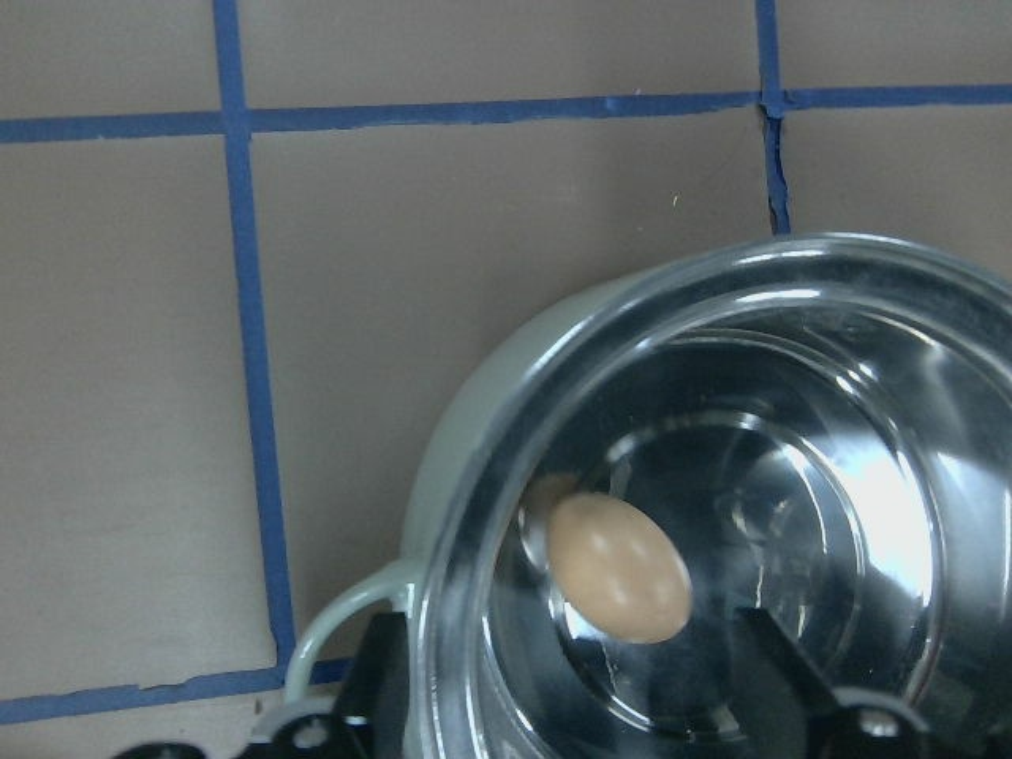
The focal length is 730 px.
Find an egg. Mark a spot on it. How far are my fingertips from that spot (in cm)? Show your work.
Where the fingertips would meet: pixel (567, 645), depth ≈ 16.0 cm
Egg: pixel (617, 568), depth ≈ 25.8 cm
Forward = object depth - fingertip depth = 25.8 - 16.0 = 9.8 cm
Right of the fingertips ≈ 2.5 cm
Down from the fingertips ≈ 0.8 cm
Distance = sqrt(forward^2 + right^2 + down^2) = sqrt(9.8^2 + 2.5^2 + 0.8^2) = 10.1 cm
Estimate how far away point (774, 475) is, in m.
0.307
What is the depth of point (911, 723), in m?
0.110
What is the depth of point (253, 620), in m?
0.315
